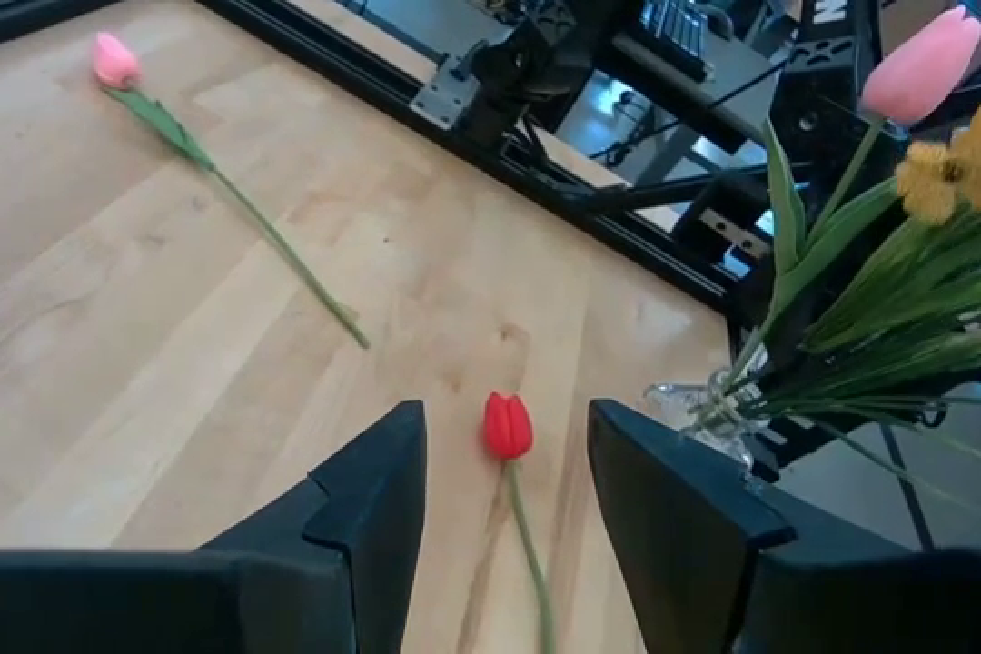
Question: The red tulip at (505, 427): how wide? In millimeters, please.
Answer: My estimate is 33 mm.

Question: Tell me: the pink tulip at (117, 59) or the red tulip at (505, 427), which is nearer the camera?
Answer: It's the red tulip.

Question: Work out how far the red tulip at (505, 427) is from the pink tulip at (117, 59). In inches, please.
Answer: Straight line: 16.8 in.

